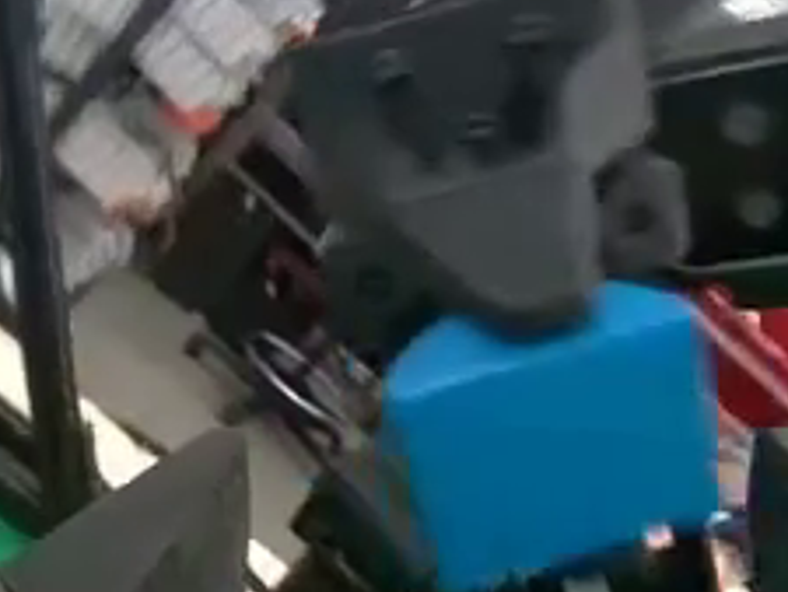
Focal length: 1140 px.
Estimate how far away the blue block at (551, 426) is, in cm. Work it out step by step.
Real size ≈ 2.9 cm
Endpoints: (526, 342), (591, 557)
Apparent size = √((591 - 526)² + (557 - 342)²) = 225 px
Depth = focal length · real size / apparent size = 1140 · 2.9 / 225 = 14.7 cm
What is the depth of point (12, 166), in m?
0.52
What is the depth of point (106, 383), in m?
2.95
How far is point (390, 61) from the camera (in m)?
0.17
